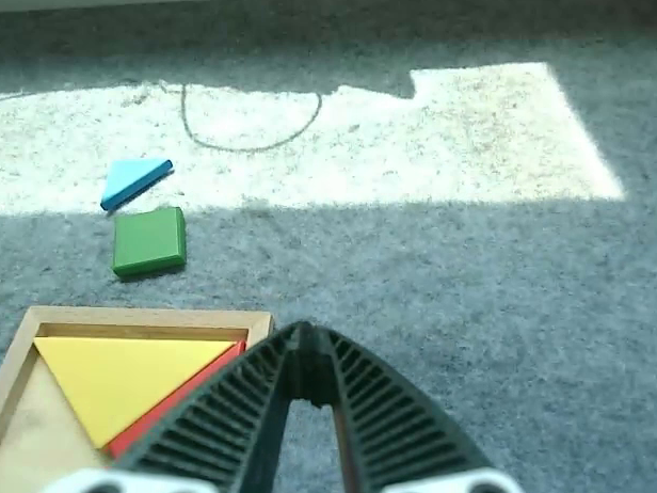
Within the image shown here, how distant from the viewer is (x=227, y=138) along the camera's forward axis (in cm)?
31.2

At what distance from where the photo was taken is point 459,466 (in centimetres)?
8.0

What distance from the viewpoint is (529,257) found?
242 mm

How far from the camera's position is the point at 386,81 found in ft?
1.101

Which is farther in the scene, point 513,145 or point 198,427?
point 513,145

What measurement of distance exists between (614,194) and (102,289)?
0.278m

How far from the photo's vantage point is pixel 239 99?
33.5cm

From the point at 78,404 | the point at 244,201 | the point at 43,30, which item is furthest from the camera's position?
the point at 43,30

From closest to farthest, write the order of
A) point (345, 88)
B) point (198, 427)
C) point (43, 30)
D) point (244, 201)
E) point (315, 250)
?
1. point (198, 427)
2. point (315, 250)
3. point (244, 201)
4. point (345, 88)
5. point (43, 30)

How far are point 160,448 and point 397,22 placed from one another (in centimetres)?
36.9

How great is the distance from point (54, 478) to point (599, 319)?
9.64 inches

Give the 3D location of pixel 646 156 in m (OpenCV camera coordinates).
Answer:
(0.185, -0.052, 0.274)

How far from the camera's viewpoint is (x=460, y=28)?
365mm

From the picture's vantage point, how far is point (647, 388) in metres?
0.200

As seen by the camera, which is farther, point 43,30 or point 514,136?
point 43,30

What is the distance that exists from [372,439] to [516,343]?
0.492 ft

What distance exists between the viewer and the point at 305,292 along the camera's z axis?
0.241 metres

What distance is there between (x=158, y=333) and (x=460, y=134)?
0.208 meters

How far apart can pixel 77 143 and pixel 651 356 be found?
1.127 ft

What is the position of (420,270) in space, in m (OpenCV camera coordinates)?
(0.047, 0.012, 0.242)

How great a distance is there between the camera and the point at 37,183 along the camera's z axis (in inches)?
11.78

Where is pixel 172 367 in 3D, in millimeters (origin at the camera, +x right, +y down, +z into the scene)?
(-69, 53, 214)

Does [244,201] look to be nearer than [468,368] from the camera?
No
